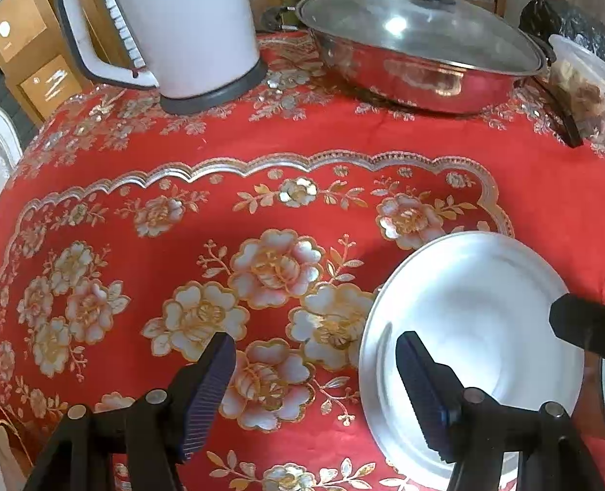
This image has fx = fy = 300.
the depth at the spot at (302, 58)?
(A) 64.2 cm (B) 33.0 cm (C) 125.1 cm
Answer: B
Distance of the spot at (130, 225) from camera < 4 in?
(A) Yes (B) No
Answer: B
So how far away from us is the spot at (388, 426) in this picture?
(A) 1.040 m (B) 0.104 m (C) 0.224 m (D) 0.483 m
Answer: B
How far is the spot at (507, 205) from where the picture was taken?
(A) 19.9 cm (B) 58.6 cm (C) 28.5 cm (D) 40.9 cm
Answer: A
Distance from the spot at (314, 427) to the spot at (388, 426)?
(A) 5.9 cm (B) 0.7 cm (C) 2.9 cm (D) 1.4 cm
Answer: A
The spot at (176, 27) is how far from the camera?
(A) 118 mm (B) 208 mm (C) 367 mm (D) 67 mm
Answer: B
